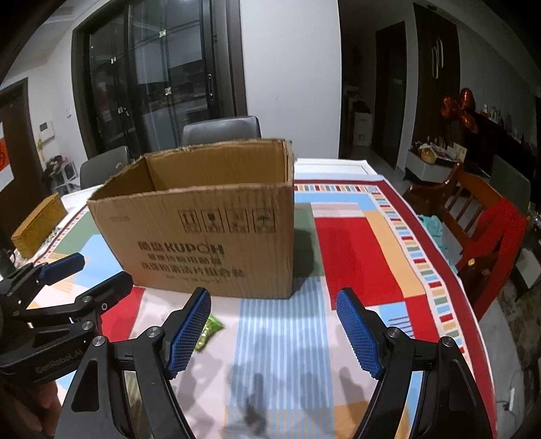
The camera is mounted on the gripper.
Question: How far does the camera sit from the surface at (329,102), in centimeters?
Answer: Approx. 106.4 cm

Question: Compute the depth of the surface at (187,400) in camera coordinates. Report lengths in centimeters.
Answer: Approx. 14.3 cm

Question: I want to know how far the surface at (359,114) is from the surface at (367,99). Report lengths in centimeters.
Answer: Approx. 39.6 cm

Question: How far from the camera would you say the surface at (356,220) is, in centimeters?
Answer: Approx. 35.2 cm

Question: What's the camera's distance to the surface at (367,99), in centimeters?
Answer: Approx. 265.8 cm

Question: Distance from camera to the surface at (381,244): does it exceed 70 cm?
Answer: No

